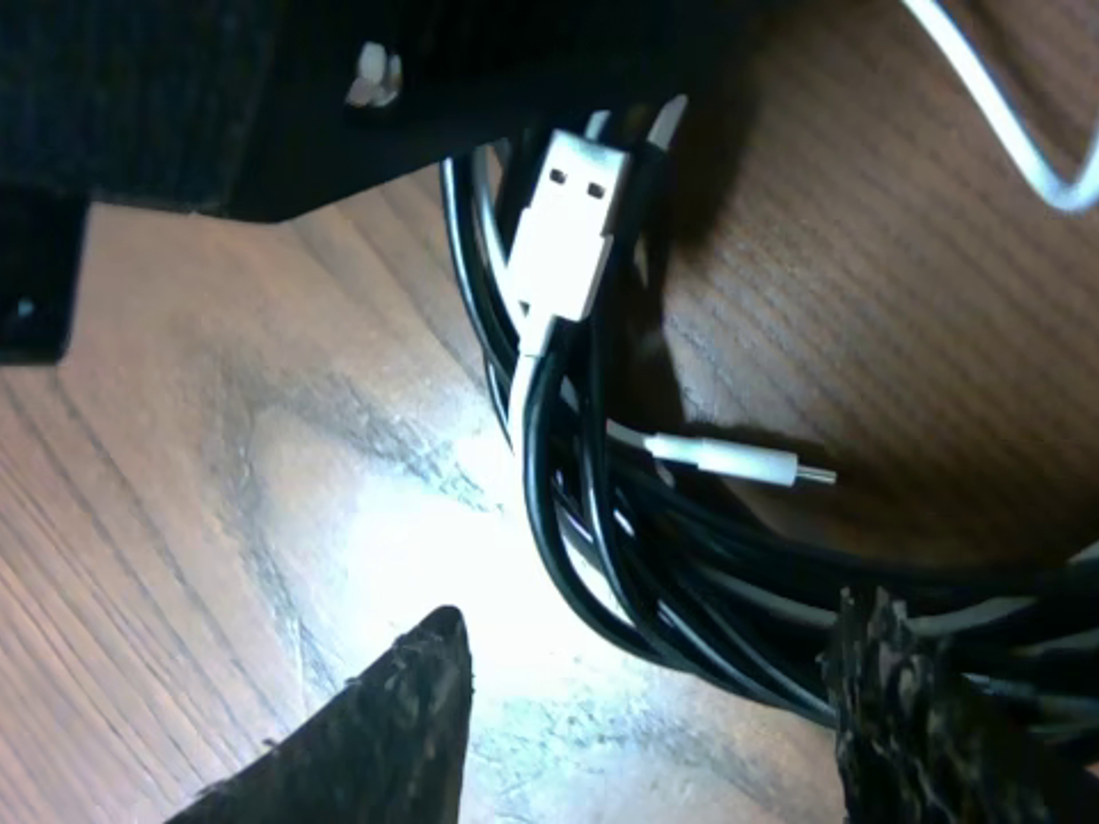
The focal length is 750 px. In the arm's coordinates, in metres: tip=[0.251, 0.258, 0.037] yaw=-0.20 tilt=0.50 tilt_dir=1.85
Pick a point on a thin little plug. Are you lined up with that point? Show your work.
Thin little plug: at (761, 468)
Spot straight below the gripper: (680, 616)
Offset right in the picture: about 0.012 m
Offset up in the picture: about 0.025 m
Picture right, in the arm's axes = (cos(yaw), sin(yaw)) = (cos(-0.20), sin(-0.20)) = (0.980, -0.199)
Picture up, in the arm's axes = (-sin(yaw), cos(yaw)) = (0.199, 0.980)
Move = offset right * picture right + offset up * picture up = 0.012 * (0.980, -0.199) + 0.025 * (0.199, 0.980) = (0.017, 0.022) m
Target = tip + move = (0.251, 0.258) + (0.017, 0.022) = (0.268, 0.280) m
Distance to move = sqrt(0.017^2 + 0.022^2) = 0.028 m
Lined up (within 0.02 m)? 0.028 >= 0.02, so no
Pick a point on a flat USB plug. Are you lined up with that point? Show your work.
Flat USB plug: at (573, 207)
Spot straight below the gripper: (680, 616)
Offset right in the picture: about -0.014 m
Offset up in the picture: about 0.065 m
Picture right, in the arm's axes = (cos(yaw), sin(yaw)) = (cos(-0.20), sin(-0.20)) = (0.980, -0.199)
Picture up, in the arm's axes = (-sin(yaw), cos(yaw)) = (0.199, 0.980)
Move = offset right * picture right + offset up * picture up = -0.014 * (0.980, -0.199) + 0.065 * (0.199, 0.980) = (-0.001, 0.066) m
Target = tip + move = (0.251, 0.258) + (-0.001, 0.066) = (0.250, 0.324) m
Distance to move = sqrt((-0.001)^2 + 0.066^2) = 0.066 m
Lined up (within 0.02 m)? 0.066 >= 0.02, so no
